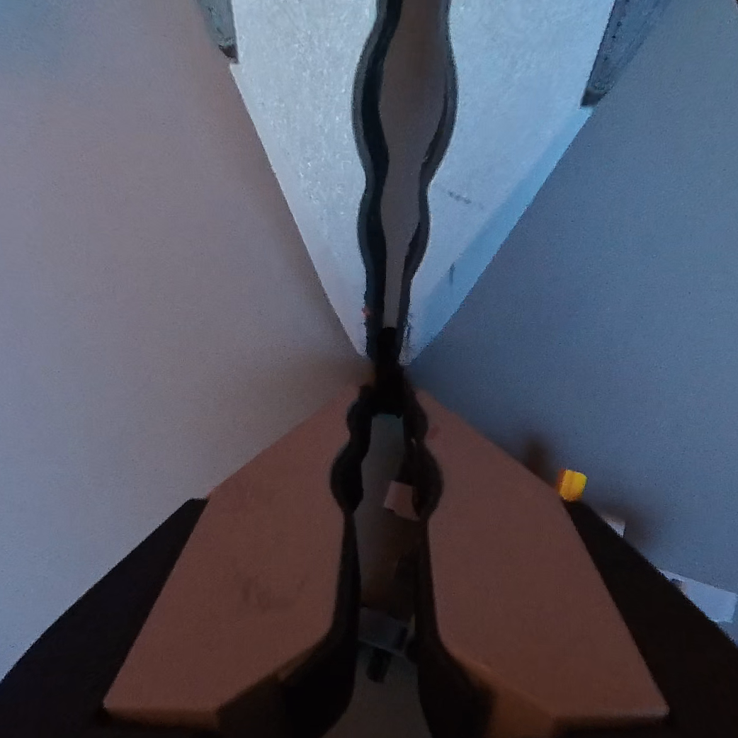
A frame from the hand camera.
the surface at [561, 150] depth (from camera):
0.105 metres
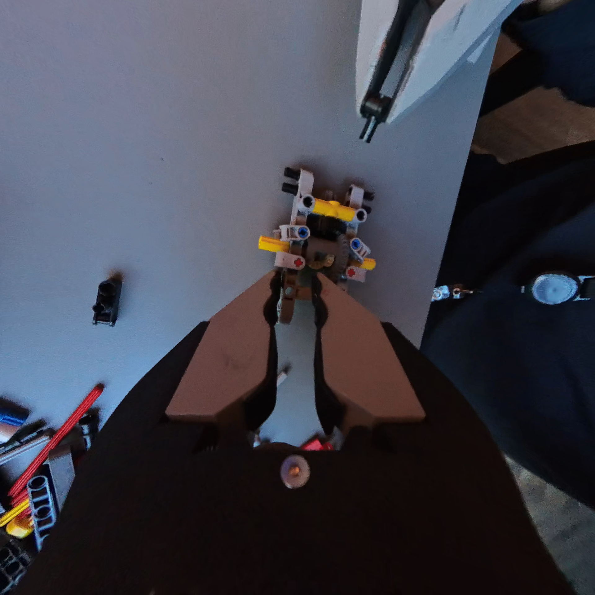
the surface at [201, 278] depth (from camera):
0.140 metres
